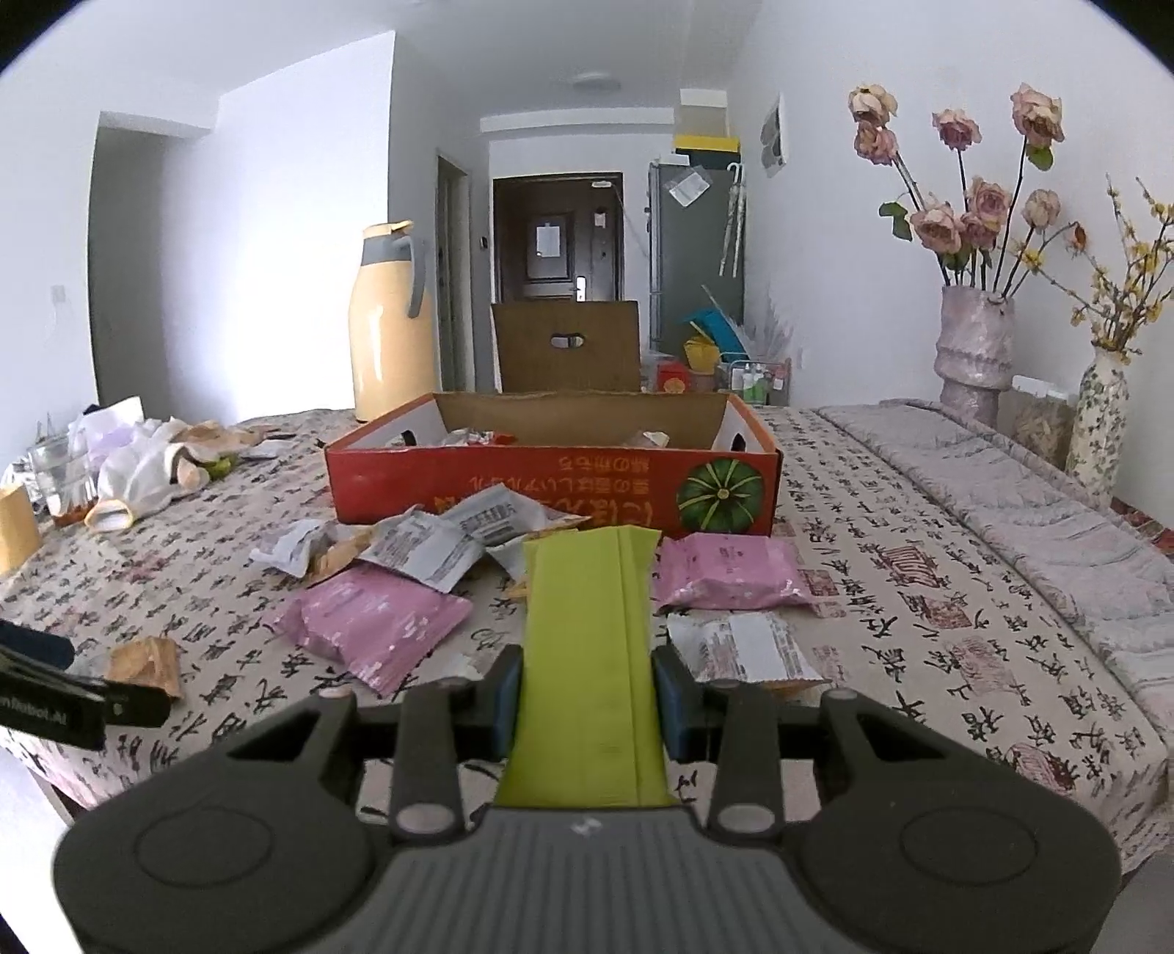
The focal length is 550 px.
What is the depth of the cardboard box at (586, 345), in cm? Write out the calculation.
Actual size ≈ 37.9 cm
Edge pixels: (497, 347), (639, 345)
Size in the image = √((639 − 497)² + (347 − 345)²) = 142 px
Distance from the camera = focal length × actual size ÷ size in the image = 550 × 37.9 ÷ 142 = 146.8 cm
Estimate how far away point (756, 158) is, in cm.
231.2
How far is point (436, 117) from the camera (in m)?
2.88
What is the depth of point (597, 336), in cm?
140.2
